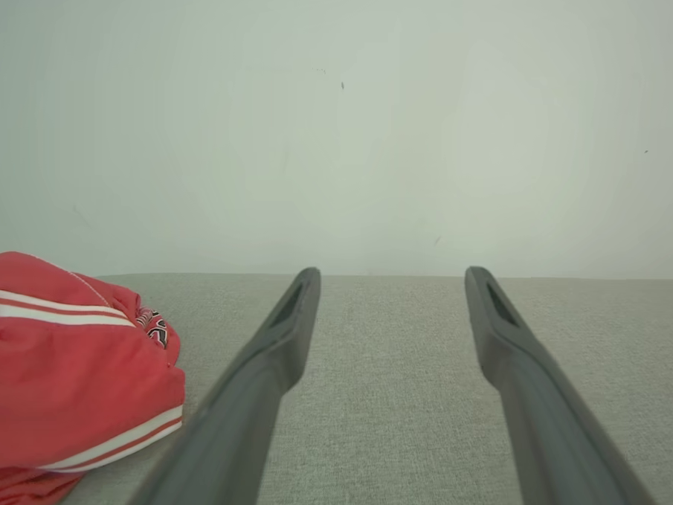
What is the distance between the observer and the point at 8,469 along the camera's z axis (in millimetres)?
193

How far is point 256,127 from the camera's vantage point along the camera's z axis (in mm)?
564

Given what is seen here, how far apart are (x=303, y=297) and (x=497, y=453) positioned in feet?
0.693

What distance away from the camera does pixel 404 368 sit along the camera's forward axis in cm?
30.0

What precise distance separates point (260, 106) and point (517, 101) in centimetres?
40.2

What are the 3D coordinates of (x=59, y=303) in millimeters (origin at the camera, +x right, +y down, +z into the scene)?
(-165, 31, 239)

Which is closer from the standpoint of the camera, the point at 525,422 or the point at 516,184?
the point at 525,422

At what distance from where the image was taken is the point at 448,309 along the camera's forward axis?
39.4 cm

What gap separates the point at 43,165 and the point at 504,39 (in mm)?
717

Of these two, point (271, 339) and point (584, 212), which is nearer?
point (271, 339)

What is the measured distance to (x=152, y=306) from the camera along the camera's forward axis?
39.9cm

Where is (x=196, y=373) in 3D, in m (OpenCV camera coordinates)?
(-0.107, 0.093, 0.300)

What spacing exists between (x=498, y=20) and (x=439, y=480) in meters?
0.597

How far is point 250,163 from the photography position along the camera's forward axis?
584 millimetres

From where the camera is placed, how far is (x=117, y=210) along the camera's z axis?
0.609m

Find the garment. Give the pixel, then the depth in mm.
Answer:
[32,372], 202 mm

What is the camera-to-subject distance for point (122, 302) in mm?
319

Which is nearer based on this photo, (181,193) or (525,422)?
(525,422)
